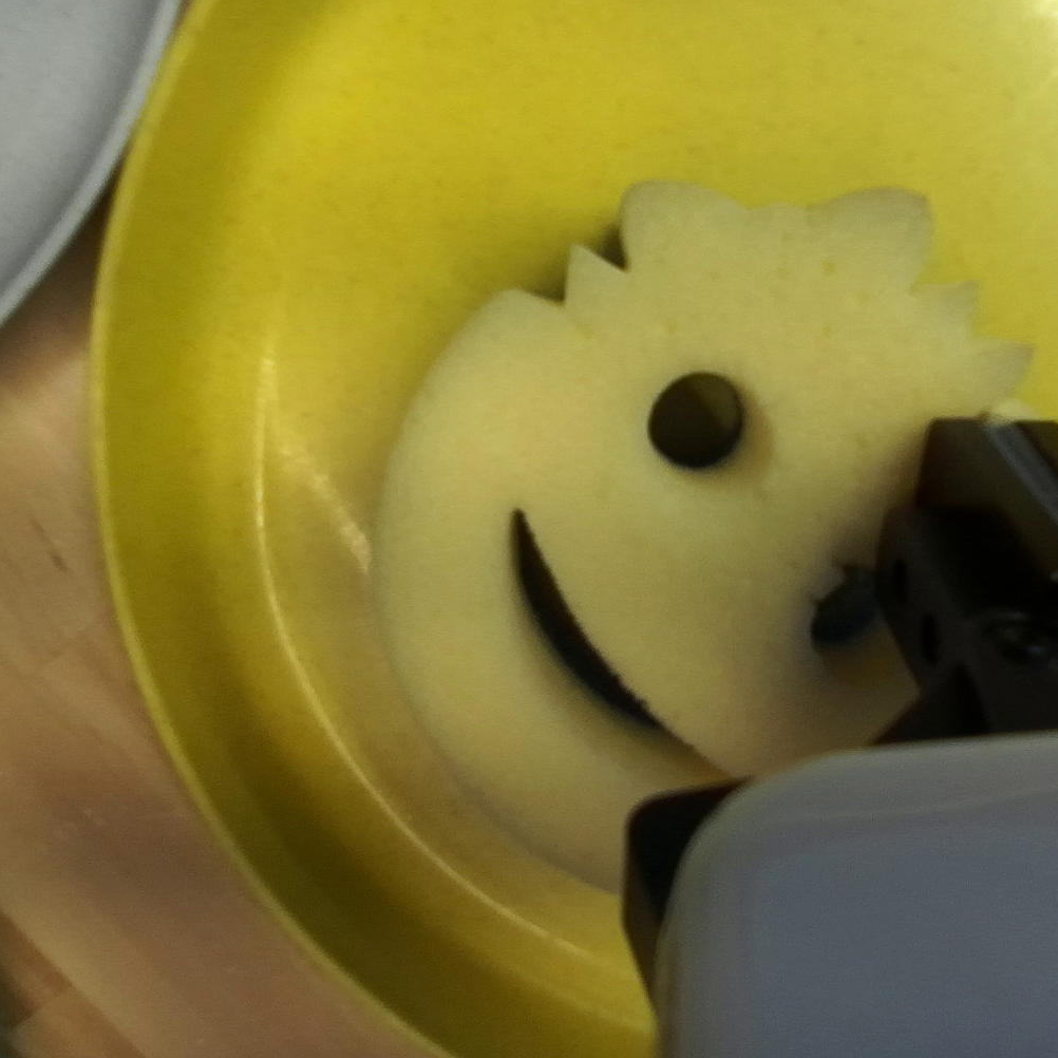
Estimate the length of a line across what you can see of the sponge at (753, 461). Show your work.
Real size ≈ 9.8 cm
Opposite edges: (422, 726), (973, 287)
Apparent size = √((973 - 422)² + (726 - 287)²) = 705 px
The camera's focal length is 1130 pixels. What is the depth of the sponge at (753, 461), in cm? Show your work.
Depth = focal length × real size / apparent size = 1130 × 9.8 / 705 = 15.7 cm
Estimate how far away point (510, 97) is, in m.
0.185
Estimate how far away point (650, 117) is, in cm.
18.5
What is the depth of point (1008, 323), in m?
0.192
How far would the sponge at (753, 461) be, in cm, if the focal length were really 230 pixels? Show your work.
Depth = focal length × real size / apparent size = 230 × 9.8 / 705 = 3.2 cm
